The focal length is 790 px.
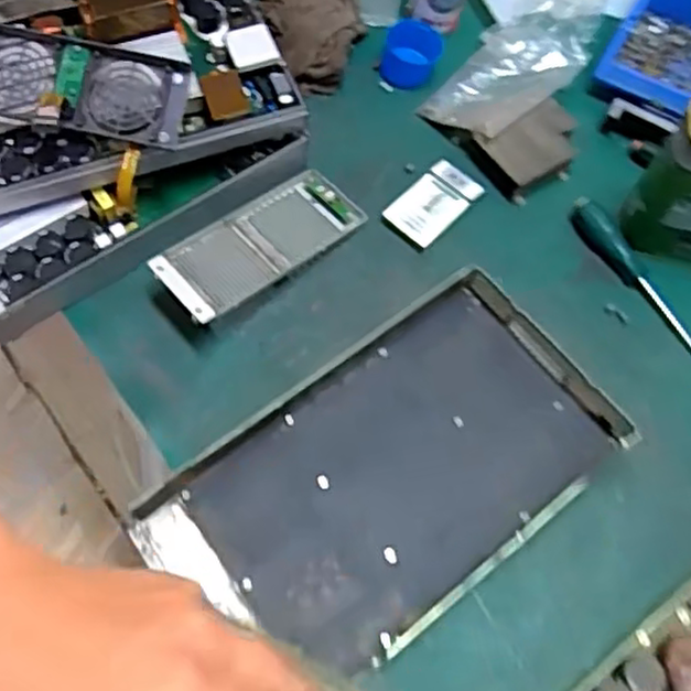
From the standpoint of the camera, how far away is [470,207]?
831mm

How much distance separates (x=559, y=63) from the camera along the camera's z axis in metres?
0.88

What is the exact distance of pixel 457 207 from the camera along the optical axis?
0.83 meters

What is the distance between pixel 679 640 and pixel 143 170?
0.61 metres

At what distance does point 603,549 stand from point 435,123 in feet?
1.50

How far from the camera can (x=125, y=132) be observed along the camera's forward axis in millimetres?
736

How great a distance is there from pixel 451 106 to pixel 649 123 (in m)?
0.21

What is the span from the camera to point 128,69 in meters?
0.72

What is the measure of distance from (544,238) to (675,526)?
29.1 centimetres

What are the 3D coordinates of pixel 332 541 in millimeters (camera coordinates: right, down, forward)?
(-13, 161, 700)

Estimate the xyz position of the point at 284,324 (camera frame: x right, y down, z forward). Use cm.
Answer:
(-6.1, -2.3, 77.8)

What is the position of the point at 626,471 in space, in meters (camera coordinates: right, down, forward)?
(0.251, 0.108, 0.759)

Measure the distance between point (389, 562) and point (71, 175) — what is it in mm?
456

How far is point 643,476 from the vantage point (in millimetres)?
760

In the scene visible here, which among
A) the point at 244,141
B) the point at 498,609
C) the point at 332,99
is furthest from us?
the point at 332,99

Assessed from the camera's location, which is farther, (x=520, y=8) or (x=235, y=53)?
(x=520, y=8)

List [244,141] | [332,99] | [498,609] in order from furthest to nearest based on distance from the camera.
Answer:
[332,99], [244,141], [498,609]

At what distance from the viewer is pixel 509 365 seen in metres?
0.77

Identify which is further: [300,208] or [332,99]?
[332,99]

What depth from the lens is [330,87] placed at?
891 mm

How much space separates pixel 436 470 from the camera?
2.400ft

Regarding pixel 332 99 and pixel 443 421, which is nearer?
pixel 443 421

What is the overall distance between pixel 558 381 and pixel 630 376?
76mm
